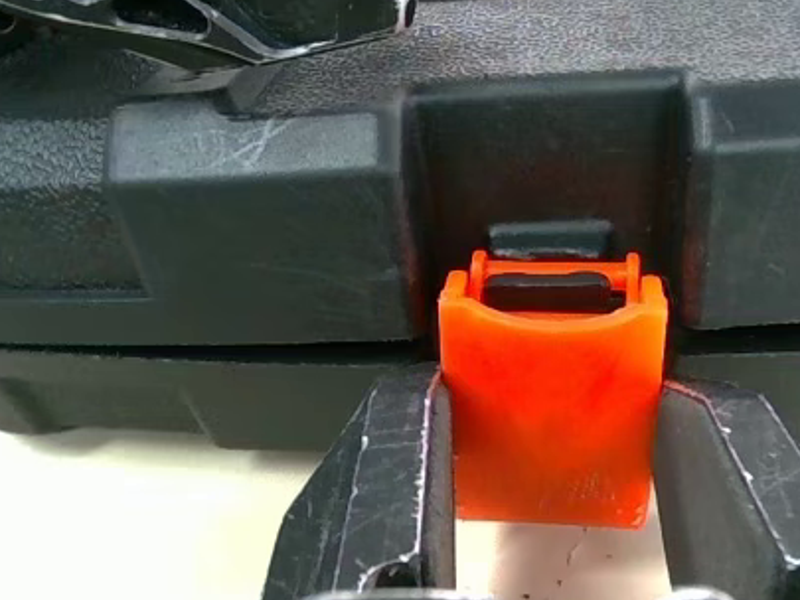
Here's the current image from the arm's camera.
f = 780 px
Do you know how wide the orange latch at pixel [554, 344] is, in inches?
1 inch.

